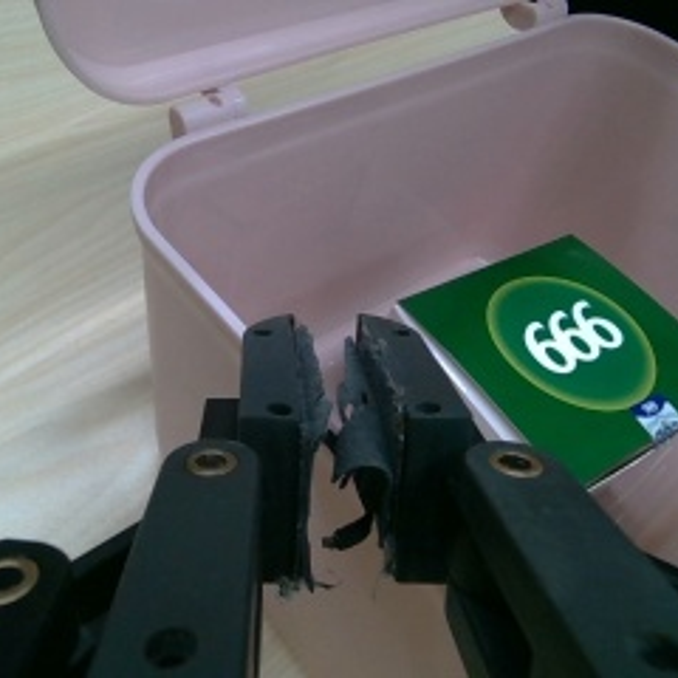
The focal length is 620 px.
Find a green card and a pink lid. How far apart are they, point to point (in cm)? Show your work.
Green card: pixel (589, 363), depth ≈ 18.7 cm
Pink lid: pixel (151, 49), depth ≈ 15.1 cm
Offset across the image ≈ 14.9 cm
Depth offset = 18.7 − 15.1 = 3.6 cm
Distance = √(offset across the image² + depth offset²) = √(14.9² + 3.6²) = 15.3 cm
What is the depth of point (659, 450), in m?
0.26
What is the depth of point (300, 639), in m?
0.19
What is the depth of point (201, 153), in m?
0.15
